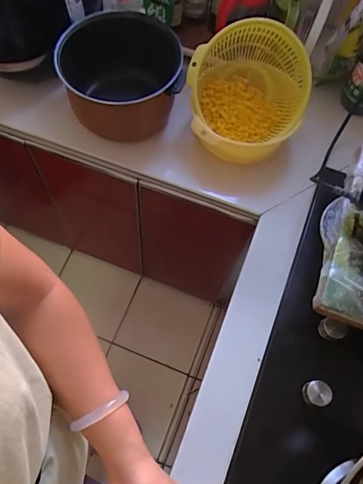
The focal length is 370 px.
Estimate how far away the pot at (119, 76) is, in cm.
77.4
